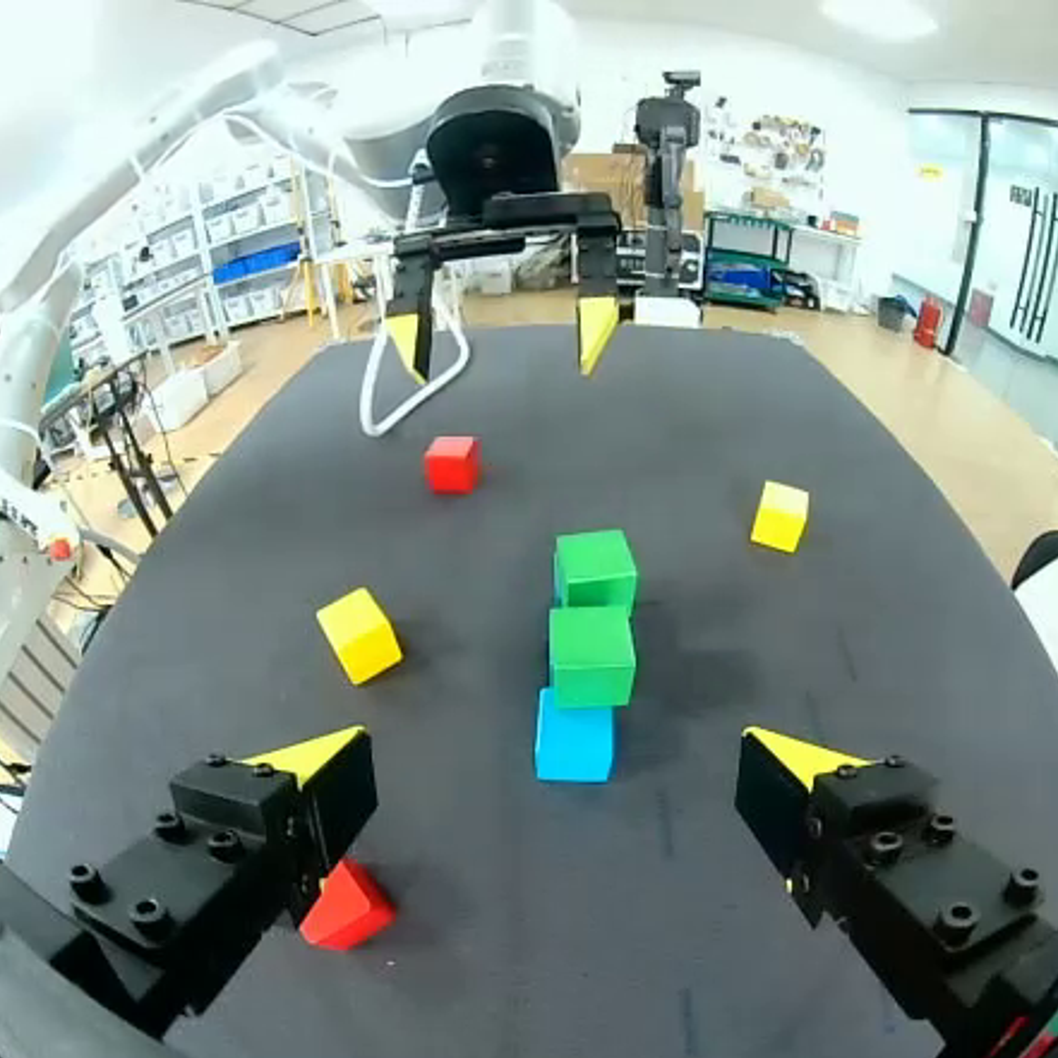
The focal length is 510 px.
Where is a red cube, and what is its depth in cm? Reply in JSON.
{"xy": [454, 454], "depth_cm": 33.8}
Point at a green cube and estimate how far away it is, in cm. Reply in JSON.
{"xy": [588, 636], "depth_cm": 18.6}
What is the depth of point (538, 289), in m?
3.681
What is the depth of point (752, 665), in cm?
24.6
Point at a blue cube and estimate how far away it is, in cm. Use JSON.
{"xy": [572, 754], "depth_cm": 18.7}
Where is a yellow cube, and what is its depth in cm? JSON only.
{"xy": [353, 622], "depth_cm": 22.6}
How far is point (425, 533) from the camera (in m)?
0.321
